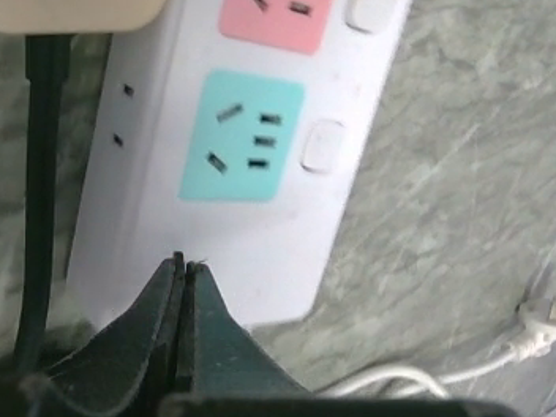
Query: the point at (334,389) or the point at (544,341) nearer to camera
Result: The point at (334,389).
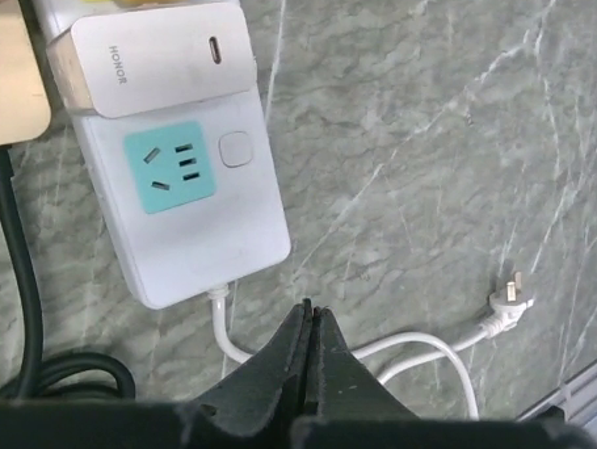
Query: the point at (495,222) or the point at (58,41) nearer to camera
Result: The point at (58,41).
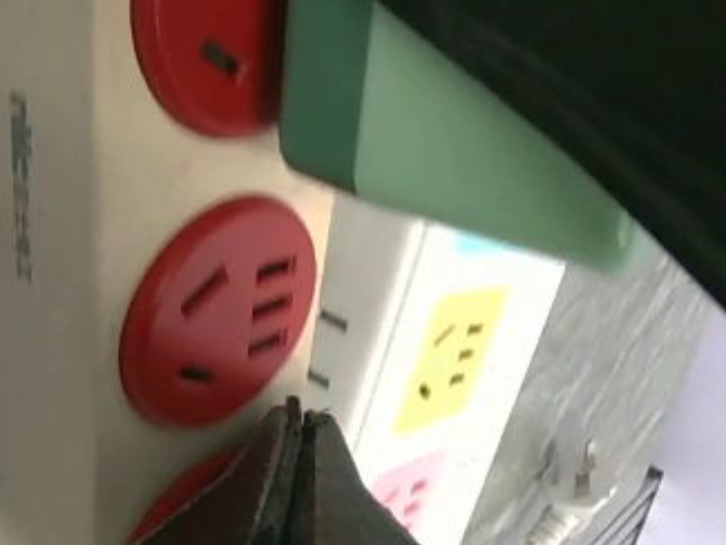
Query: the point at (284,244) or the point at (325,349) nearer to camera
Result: The point at (284,244).
